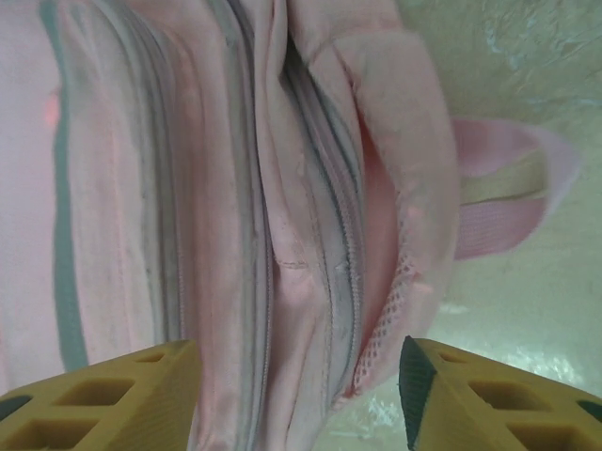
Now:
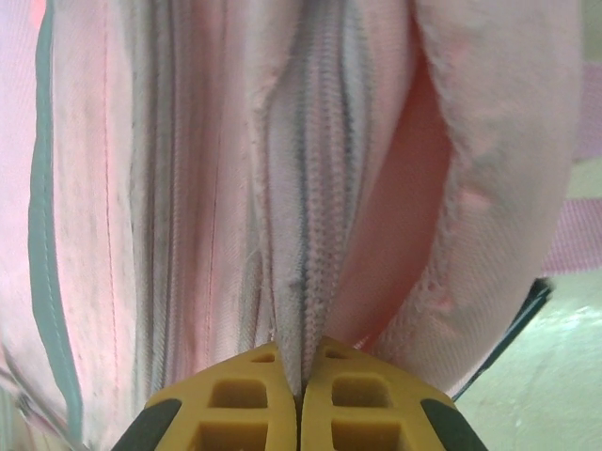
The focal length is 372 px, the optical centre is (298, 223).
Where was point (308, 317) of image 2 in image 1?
moved
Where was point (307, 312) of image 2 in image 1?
moved
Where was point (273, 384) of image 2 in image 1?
on the gripper
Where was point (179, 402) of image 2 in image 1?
on the gripper
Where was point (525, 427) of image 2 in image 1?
out of view
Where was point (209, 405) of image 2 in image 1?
on the gripper
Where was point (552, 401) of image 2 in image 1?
out of view
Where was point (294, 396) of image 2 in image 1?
on the gripper
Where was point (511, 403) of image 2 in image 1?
out of view
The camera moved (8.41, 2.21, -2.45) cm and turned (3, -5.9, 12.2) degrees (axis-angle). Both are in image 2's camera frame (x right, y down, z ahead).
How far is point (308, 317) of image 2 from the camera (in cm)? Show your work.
Same point in image 1: it moved, so can't triangulate
Estimated depth ≈ 7.8 cm
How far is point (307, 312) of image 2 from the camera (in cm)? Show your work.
Same point in image 1: it moved, so can't triangulate
Estimated depth ≈ 7.8 cm
